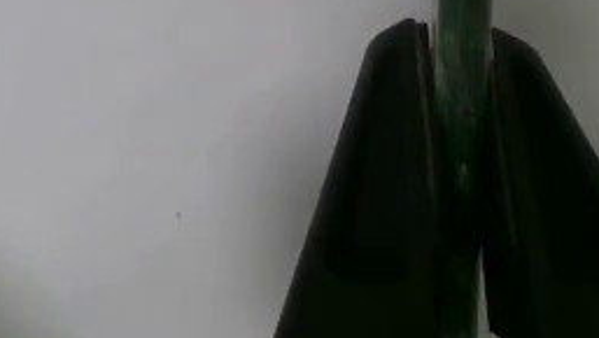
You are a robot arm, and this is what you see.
**Question:** Report the depth value at point (192, 329).
**Answer:** 20.9 cm

**Question:** camera to point (141, 217) distance pls
**Answer:** 20.2 cm

**Question:** How far away does point (283, 129) sit from the point where this was shot?
**Answer:** 19.5 cm

**Question:** Please tell me the depth of point (94, 294) as seen from the camera.
**Answer:** 20.7 cm

**Question:** What distance separates point (597, 66) from the camera?
**Answer:** 18.9 cm

**Question:** Work out how far point (141, 217) is from point (192, 329).
**Answer:** 3.2 cm

**Question:** From where this photo was taken, how far away is point (26, 327)?
**Answer:** 21.0 cm

**Question:** What depth would a depth sensor at the camera report for point (54, 187)?
**Answer:** 20.1 cm

